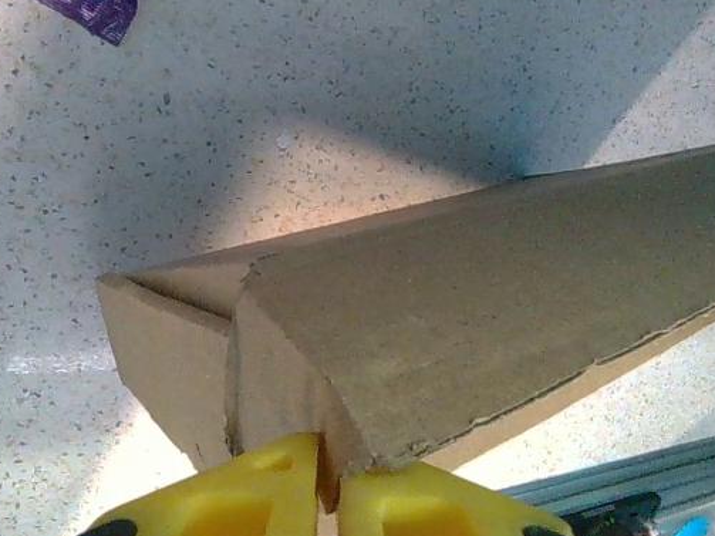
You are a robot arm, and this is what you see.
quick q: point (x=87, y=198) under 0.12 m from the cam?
nope
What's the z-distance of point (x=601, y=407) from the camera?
Estimated at 0.530 m.
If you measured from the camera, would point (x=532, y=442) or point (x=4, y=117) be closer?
Point (x=4, y=117) is nearer.
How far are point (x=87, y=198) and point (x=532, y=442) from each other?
About 0.416 m.
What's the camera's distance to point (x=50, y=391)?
That's 0.278 m.
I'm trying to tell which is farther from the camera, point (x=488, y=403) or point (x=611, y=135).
The farther one is point (x=611, y=135).
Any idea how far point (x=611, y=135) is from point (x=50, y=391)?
Just about 0.403 m.
